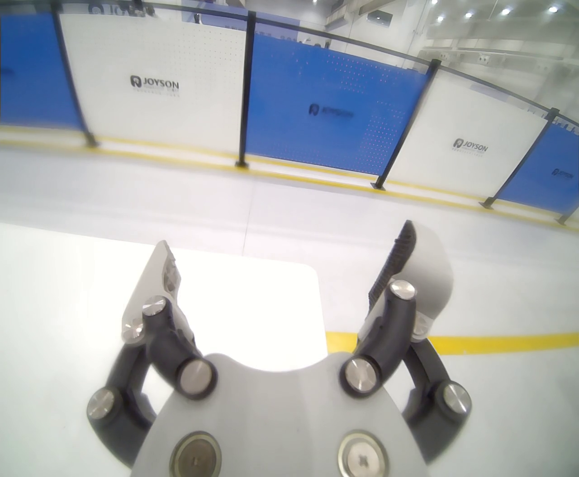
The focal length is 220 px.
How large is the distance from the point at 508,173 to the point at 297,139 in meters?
2.39

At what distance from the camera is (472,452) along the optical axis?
2.514 feet

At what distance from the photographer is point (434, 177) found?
229.5 centimetres

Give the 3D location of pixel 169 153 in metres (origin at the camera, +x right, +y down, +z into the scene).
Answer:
(-1.100, -0.736, 2.032)

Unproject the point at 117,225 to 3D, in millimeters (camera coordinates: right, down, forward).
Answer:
(-1060, -39, 1340)

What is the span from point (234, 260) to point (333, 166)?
1.95 meters

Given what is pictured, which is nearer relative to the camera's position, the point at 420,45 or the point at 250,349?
the point at 250,349

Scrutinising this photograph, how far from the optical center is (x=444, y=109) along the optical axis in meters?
1.85

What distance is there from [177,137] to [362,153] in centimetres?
177.5

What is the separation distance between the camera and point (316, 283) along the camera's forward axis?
0.47m

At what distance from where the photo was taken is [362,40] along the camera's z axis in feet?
5.47

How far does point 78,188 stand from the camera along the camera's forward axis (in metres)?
1.53

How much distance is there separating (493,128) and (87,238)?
9.908 ft

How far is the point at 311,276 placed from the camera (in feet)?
1.56

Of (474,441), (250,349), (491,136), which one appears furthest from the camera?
(491,136)

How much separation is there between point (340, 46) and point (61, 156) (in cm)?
250.4

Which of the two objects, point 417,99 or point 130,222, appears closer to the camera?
point 130,222

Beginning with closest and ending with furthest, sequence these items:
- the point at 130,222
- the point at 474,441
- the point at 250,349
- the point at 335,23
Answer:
the point at 250,349 < the point at 474,441 < the point at 130,222 < the point at 335,23

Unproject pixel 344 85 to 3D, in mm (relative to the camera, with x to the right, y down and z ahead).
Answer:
(481, -1196, 1729)

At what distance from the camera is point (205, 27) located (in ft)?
4.85

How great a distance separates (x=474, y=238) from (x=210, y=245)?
2.18 meters

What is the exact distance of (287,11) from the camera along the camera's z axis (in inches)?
60.65

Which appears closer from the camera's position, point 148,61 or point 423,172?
point 148,61
